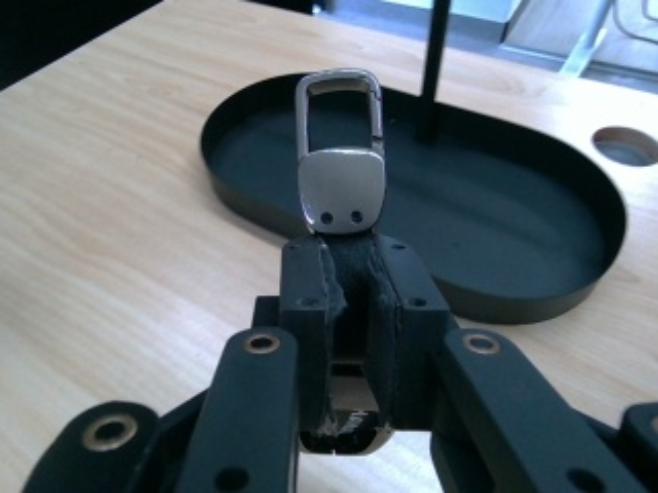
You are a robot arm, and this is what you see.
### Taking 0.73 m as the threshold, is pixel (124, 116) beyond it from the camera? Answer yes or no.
no

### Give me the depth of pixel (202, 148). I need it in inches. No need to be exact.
The depth is 13 in.

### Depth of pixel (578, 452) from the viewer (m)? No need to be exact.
That's 0.05 m.

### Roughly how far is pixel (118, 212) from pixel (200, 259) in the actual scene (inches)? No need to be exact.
Just about 3 in.

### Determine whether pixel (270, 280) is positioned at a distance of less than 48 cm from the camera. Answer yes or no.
yes

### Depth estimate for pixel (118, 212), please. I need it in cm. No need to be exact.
33 cm from the camera.

